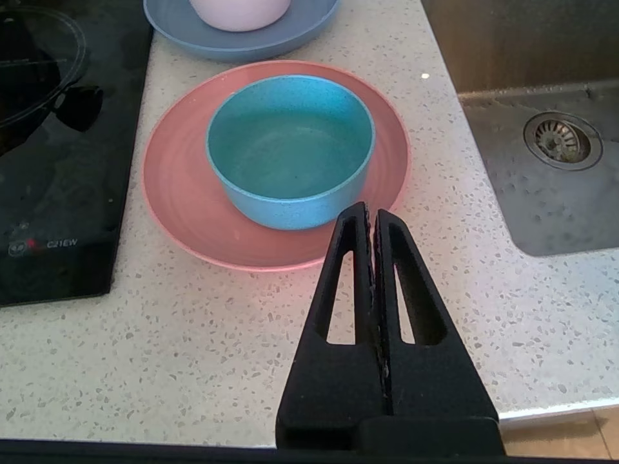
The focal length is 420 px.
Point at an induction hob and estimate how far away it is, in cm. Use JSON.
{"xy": [31, 68], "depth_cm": 39.8}
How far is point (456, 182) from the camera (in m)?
0.32
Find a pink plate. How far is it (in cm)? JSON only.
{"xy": [200, 220], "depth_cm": 27.9}
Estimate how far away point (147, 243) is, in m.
0.31
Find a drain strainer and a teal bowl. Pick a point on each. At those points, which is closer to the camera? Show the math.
Drain strainer: at (561, 137), depth ≈ 61.9 cm
Teal bowl: at (289, 147), depth ≈ 31.4 cm
Compare the depths: 31.4 < 61.9
Answer: teal bowl
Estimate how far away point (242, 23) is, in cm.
38.6
